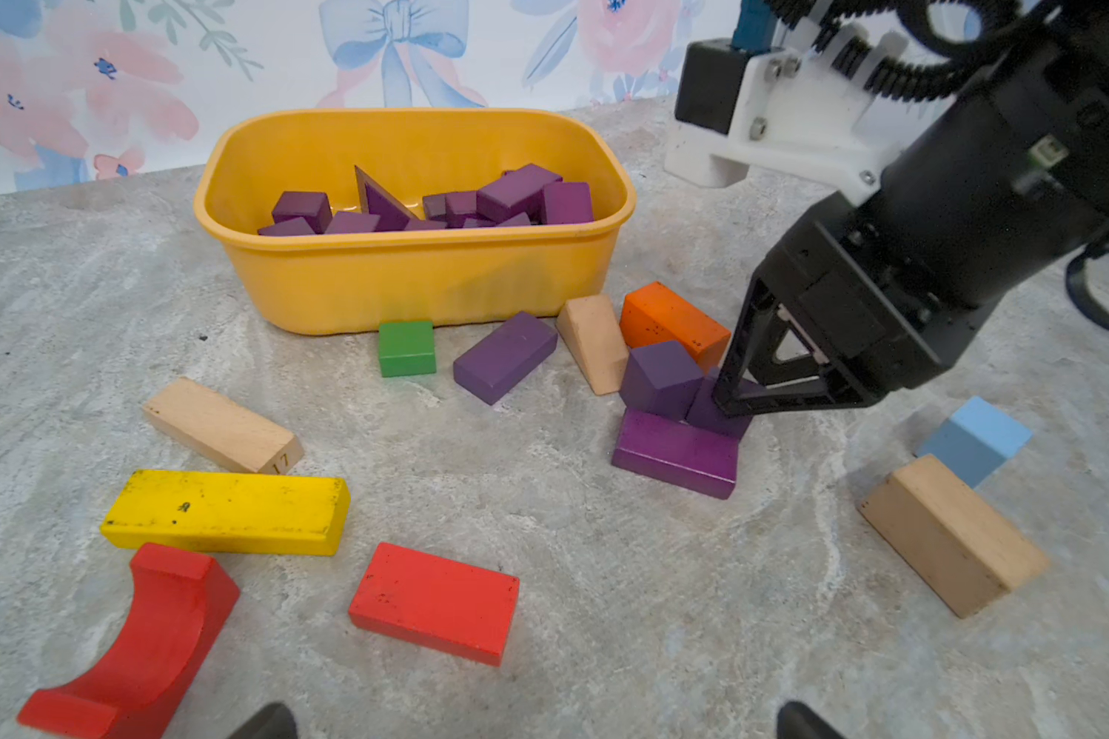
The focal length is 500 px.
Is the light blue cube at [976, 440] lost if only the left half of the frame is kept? Yes
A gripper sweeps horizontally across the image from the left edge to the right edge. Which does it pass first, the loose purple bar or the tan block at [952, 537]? The loose purple bar
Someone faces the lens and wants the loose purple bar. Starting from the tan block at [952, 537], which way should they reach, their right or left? Right
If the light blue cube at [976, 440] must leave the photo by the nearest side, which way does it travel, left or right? Right
